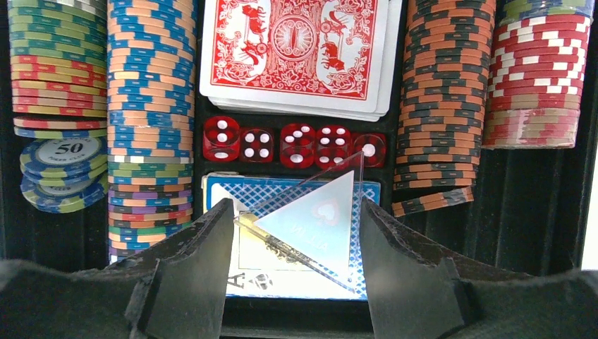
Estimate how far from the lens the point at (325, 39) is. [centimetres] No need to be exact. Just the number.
14
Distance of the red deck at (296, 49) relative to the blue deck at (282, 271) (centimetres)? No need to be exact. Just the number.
11
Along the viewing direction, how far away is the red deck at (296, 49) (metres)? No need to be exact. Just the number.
0.14
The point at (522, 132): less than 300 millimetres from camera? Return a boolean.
true
